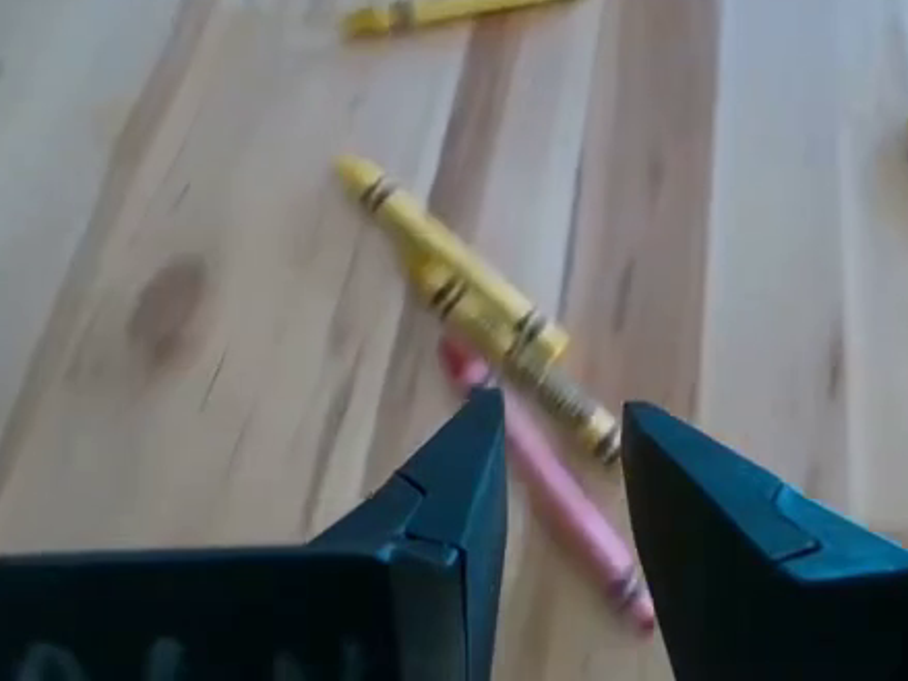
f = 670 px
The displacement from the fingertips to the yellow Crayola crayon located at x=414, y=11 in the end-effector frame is 46 mm to the left, 71 mm up and 157 mm forward.
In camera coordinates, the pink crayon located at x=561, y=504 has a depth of 178 mm.
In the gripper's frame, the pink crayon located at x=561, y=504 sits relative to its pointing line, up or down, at 54 mm down.
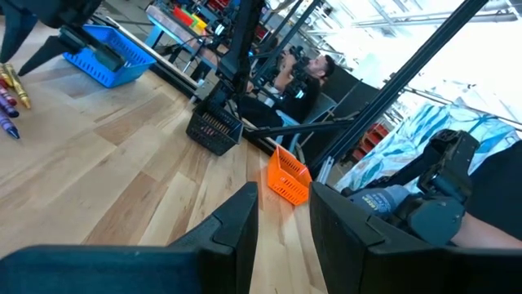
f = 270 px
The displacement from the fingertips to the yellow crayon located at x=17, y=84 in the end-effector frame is 319 mm to the left, 20 mm up and 238 mm forward.
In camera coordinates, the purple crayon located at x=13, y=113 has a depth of 289 mm.
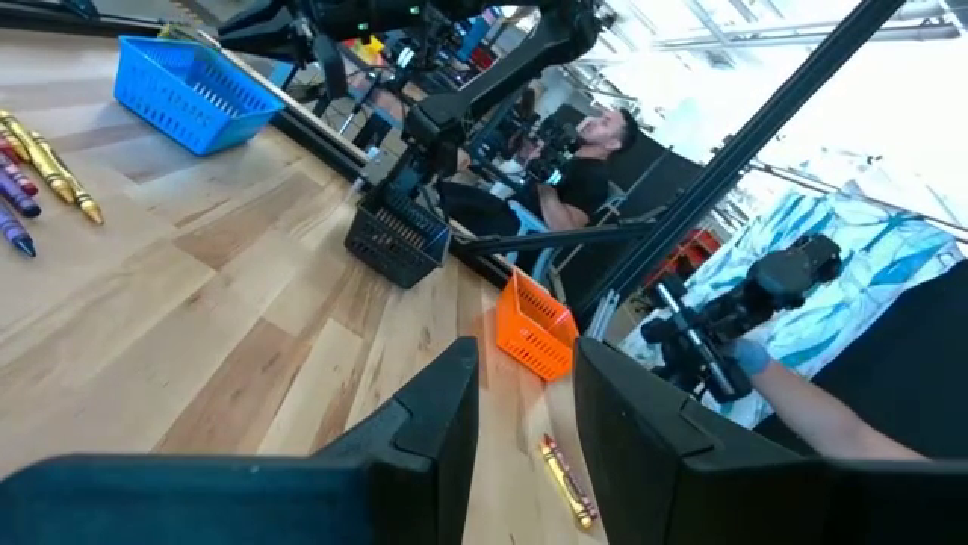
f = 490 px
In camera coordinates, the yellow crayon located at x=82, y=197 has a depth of 325 mm.
